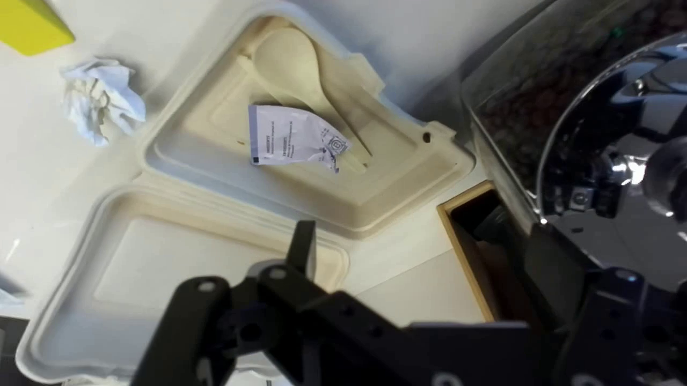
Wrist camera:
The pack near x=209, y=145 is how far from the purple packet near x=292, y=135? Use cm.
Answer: 5.9 cm
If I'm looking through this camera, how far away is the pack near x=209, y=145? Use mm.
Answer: 278 mm
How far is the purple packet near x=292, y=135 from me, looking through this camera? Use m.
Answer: 0.275 m
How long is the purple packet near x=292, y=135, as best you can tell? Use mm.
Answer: 73 mm
